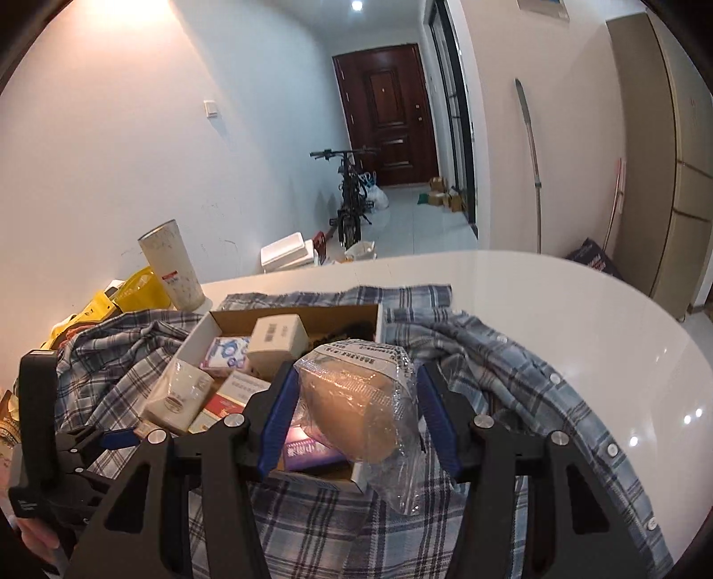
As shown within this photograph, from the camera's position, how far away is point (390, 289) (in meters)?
0.382

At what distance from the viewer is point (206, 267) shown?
3.419ft

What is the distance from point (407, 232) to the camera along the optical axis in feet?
7.807

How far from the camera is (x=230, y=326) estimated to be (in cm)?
34.3

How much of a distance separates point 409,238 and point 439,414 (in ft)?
7.556

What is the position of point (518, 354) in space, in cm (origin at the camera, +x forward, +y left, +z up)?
(21.6, -15.0, -5.2)

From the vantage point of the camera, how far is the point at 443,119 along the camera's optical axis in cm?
253.1

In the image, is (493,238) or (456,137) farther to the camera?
(456,137)

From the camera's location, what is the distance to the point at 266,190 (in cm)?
150.8

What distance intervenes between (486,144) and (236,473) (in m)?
1.448

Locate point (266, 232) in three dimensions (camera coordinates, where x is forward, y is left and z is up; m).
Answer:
(1.519, 0.521, 0.384)

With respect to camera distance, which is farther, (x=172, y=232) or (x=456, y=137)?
(x=456, y=137)

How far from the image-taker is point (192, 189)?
933mm

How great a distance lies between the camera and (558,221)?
44.68 inches

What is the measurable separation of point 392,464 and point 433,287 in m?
0.297

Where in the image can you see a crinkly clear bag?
[357,405]

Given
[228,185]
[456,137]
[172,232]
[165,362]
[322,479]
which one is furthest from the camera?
[456,137]

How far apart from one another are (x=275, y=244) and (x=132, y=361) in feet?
3.904
